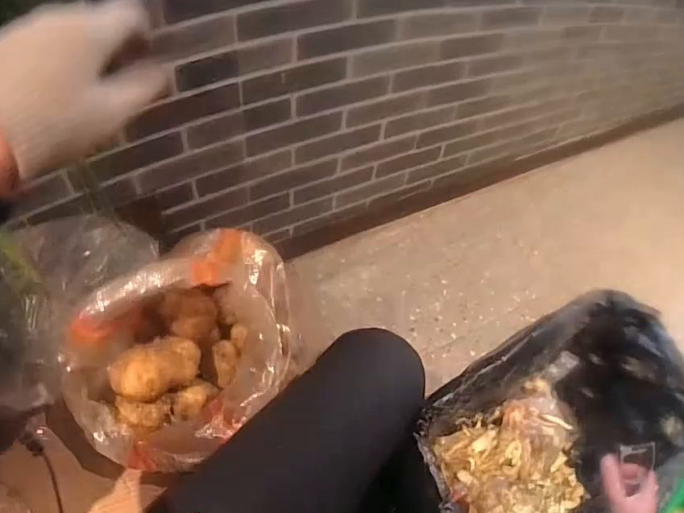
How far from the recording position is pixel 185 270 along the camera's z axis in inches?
21.98

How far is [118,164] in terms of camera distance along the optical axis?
0.726 meters

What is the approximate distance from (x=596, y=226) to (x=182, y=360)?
1253mm

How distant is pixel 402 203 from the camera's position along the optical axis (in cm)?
122.0

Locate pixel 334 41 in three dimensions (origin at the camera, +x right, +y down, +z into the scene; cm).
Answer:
(0.0, -34.3, 74.1)

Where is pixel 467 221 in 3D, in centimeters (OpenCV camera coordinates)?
(33.1, -9.4, 127.5)

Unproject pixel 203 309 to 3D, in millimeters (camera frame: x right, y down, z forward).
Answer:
(-193, 74, 673)

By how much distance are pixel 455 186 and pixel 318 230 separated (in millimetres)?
407

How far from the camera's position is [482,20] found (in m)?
0.863

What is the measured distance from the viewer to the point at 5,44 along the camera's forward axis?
190mm

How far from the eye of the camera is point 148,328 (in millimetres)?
649

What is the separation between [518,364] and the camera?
0.781 metres

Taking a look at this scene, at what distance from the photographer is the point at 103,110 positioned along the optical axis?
21.4 cm

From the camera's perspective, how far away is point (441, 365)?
3.495 ft
